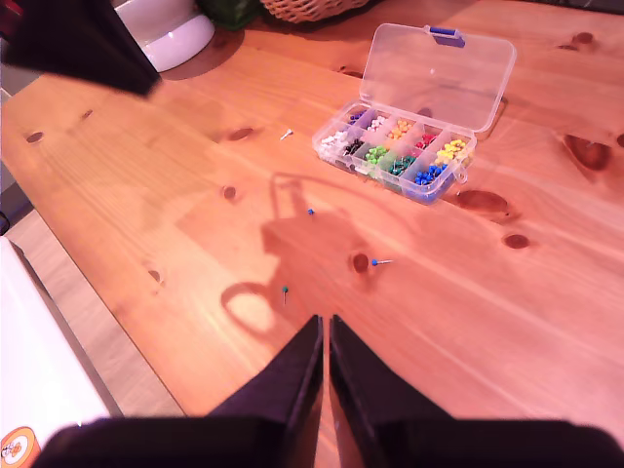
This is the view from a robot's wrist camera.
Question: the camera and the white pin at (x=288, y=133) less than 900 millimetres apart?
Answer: yes

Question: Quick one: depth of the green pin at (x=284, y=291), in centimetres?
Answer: about 32.0 centimetres

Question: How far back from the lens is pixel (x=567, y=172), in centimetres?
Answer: about 30.3 centimetres

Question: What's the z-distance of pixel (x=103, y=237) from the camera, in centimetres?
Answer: about 43.1 centimetres

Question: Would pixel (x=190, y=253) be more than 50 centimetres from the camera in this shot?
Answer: no

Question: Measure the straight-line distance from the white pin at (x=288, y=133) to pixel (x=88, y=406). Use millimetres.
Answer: about 285 millimetres

